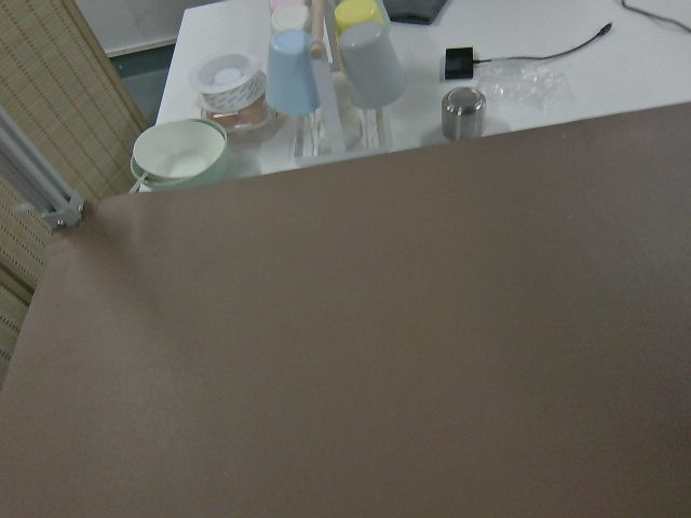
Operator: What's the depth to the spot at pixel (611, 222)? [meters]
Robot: Depth: 0.434 m.
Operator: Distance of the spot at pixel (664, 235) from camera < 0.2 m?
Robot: No.
